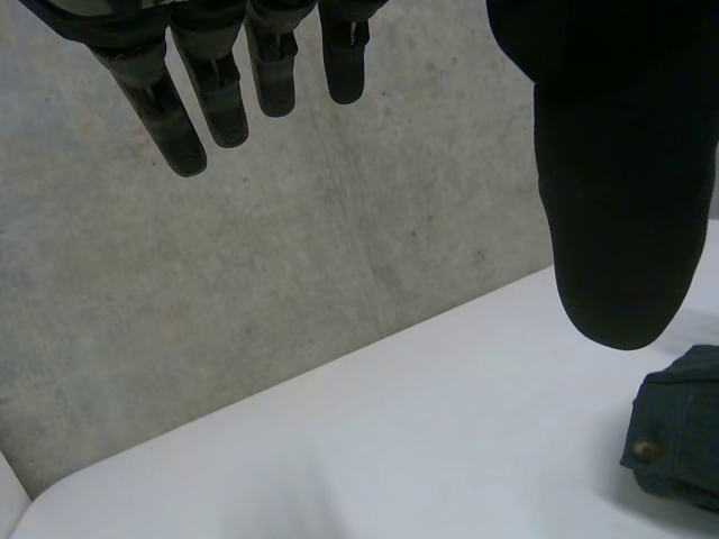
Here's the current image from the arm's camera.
Comparing the spot at pixel (436, 49) and the spot at pixel (38, 175), the more distant object is the spot at pixel (436, 49).
For the spot at pixel (240, 493) versus the spot at pixel (145, 311), closer to the camera is the spot at pixel (240, 493).
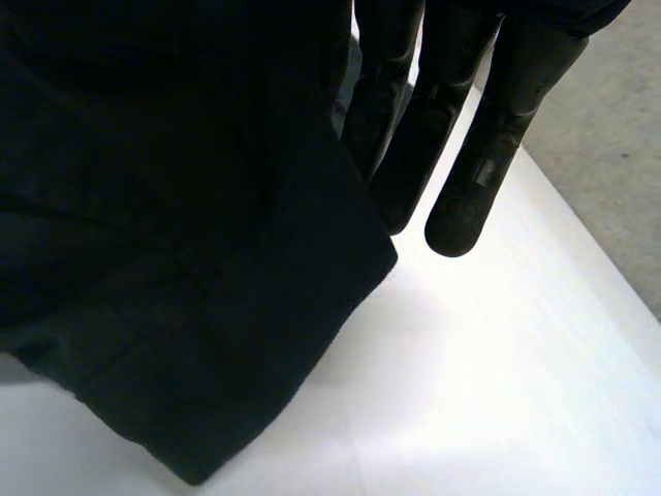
Comparing the spot at pixel (82, 419) and the spot at pixel (589, 253), the more distant object is the spot at pixel (589, 253).
For the spot at pixel (555, 167) versus the spot at pixel (425, 254), closer to the camera is the spot at pixel (425, 254).
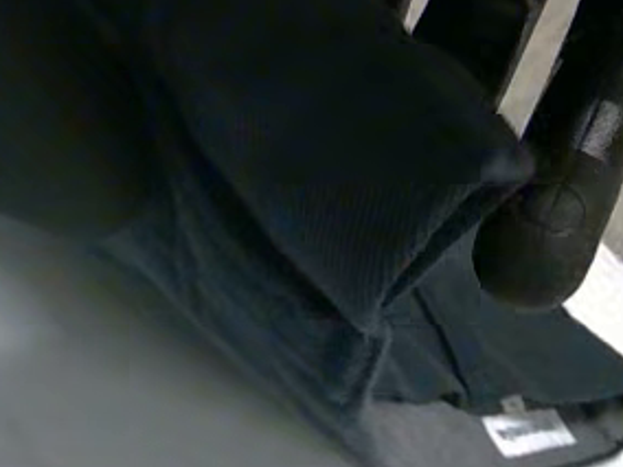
For the spot at pixel (86, 433) versus the spot at pixel (257, 406), closer to the camera is the spot at pixel (86, 433).
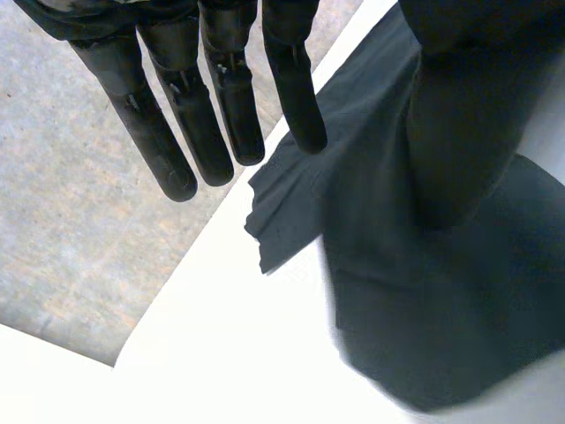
For the spot at pixel (345, 391) versus the spot at pixel (103, 290), closer to the camera is the spot at pixel (345, 391).
